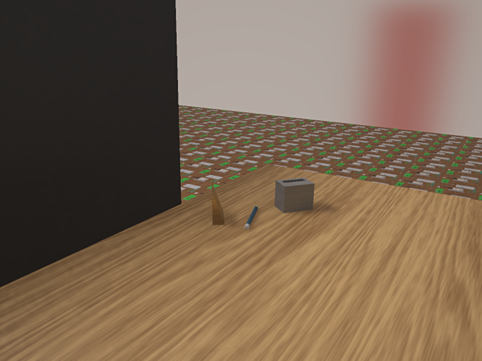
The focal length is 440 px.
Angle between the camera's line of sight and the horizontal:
18 degrees
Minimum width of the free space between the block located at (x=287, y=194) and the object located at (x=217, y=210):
0.107 m
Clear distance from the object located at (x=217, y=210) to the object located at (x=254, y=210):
0.038 m
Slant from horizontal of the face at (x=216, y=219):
89 degrees
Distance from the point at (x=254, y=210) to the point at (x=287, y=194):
0.071 m
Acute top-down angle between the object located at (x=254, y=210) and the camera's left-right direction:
78 degrees
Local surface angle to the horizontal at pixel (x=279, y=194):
90 degrees
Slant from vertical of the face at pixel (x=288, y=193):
0 degrees
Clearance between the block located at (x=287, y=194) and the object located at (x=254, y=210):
0.036 m
